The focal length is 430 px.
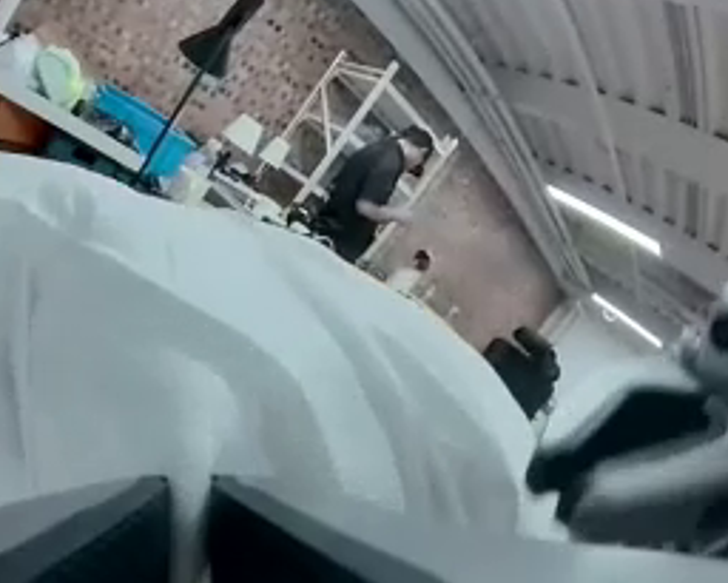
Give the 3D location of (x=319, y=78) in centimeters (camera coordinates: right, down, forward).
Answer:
(-25.4, -164.7, 319.9)

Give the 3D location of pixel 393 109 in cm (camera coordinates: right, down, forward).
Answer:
(27.6, -132.9, 320.2)

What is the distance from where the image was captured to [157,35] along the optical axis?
7.533 ft

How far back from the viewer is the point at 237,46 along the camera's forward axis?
8.772 ft

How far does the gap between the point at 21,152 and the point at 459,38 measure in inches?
131.66

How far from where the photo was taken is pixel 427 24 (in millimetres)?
3177

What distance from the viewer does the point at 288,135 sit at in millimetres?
3205

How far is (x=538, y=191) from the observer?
5.096 metres

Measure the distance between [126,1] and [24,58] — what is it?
2.275 m

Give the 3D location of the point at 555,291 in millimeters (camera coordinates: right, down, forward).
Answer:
(3205, 17, 7612)

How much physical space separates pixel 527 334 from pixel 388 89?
224.3cm

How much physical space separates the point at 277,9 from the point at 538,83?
2.328 m

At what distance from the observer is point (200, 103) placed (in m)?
2.717

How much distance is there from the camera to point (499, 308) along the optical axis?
265.76 inches

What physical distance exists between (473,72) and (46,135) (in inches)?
144.26

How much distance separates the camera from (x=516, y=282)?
262.05 inches

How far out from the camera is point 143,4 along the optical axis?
213.8 centimetres
